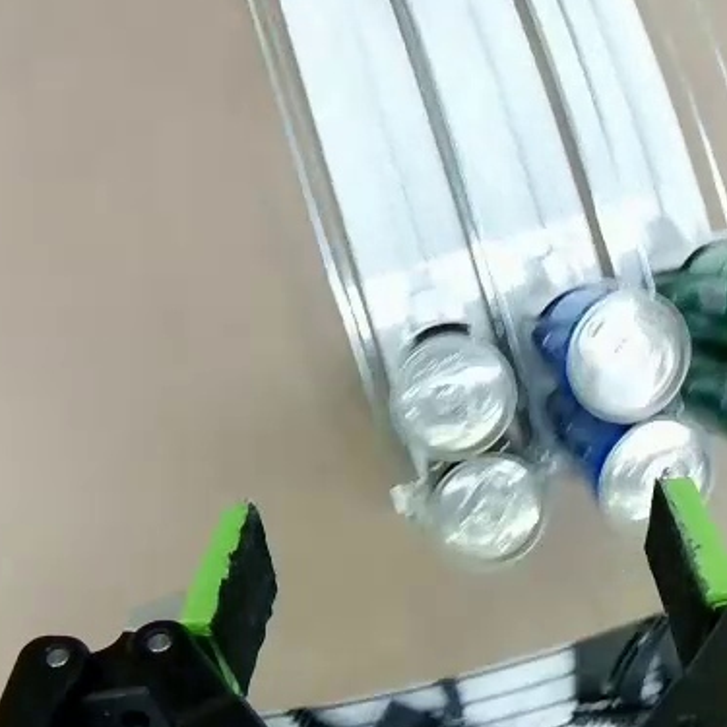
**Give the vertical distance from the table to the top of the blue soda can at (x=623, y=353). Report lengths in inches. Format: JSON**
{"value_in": 5.7}

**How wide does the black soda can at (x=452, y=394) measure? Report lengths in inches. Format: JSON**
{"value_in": 2.2}

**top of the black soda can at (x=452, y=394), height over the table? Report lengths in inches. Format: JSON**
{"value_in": 5.0}

